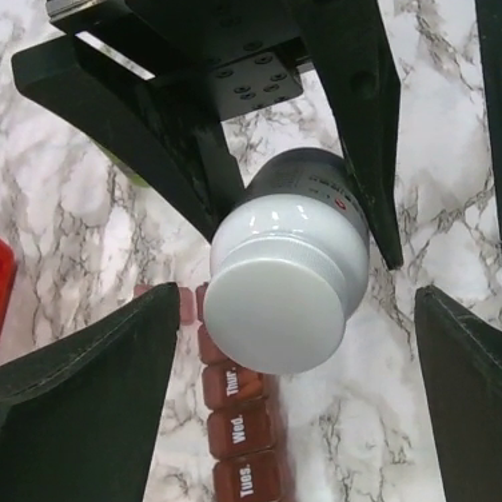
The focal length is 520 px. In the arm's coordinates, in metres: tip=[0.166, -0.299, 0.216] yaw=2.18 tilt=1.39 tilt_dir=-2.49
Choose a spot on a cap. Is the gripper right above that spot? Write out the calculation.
Cap: at (275, 307)
Spot straight below the gripper: (296, 300)
Offset right in the image ~ -0.003 m
Offset up in the image ~ -0.005 m
Image right, in the arm's axes = (cos(yaw), sin(yaw)) = (cos(2.18), sin(2.18)) = (-0.572, 0.820)
Image up, in the arm's axes = (-sin(yaw), cos(yaw)) = (-0.820, -0.572)
Move = offset right * image right + offset up * image up = -0.003 * (-0.572, 0.820) + (-0.005) * (-0.820, -0.572) = (0.006, 0.000) m
New position = tip + move = (0.166, -0.299) + (0.006, 0.000) = (0.172, -0.299) m
Length of the move = sqrt(0.006**2 + 0.000**2) = 0.006 m
Lined up (within 0.02 m)? 0.006 < 0.02, so yes
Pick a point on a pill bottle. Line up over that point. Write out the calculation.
Pill bottle: at (290, 251)
Spot straight below the gripper: (296, 300)
Offset right in the image ~ 0.002 m
Offset up in the image ~ 0.007 m
Image right, in the arm's axes = (cos(yaw), sin(yaw)) = (cos(2.18), sin(2.18)) = (-0.572, 0.820)
Image up, in the arm's axes = (-sin(yaw), cos(yaw)) = (-0.820, -0.572)
Move = offset right * image right + offset up * image up = 0.002 * (-0.572, 0.820) + 0.007 * (-0.820, -0.572) = (-0.007, -0.002) m
New position = tip + move = (0.166, -0.299) + (-0.007, -0.002) = (0.159, -0.301) m
Length of the move = sqrt((-0.007)**2 + (-0.002)**2) = 0.007 m
Lined up before the move (within 0.02 m)? 0.007 < 0.02, so yes
